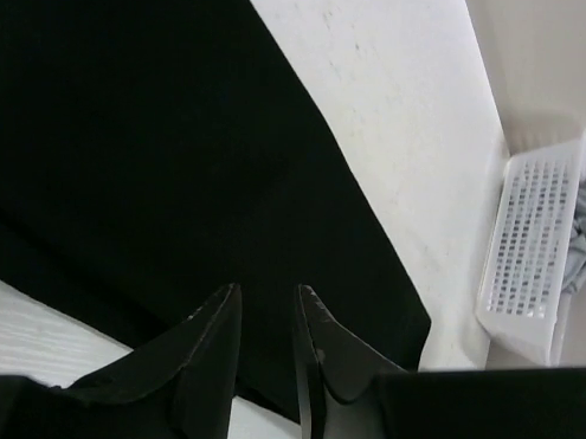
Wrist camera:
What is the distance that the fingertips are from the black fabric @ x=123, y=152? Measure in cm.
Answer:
9 cm
